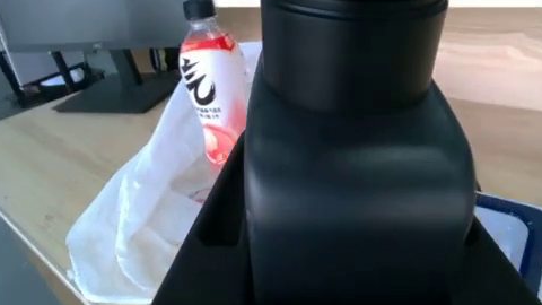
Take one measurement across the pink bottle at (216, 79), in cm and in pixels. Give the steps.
Actual size ~ 6.0 cm
Edges: (188, 89), (244, 71)
Apparent size = sqrt((244 - 188)**2 + (89 - 71)**2) = 59 px
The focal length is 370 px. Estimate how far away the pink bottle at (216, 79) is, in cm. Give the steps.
Depth = focal length * actual size / apparent size = 370 * 6.0 / 59 = 37.6 cm
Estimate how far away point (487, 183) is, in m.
0.400
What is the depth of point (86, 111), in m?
0.766
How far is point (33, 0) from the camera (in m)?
0.710
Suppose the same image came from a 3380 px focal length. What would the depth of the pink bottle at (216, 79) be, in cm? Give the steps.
Depth = focal length * actual size / apparent size = 3380 * 6.0 / 59 = 343.7 cm
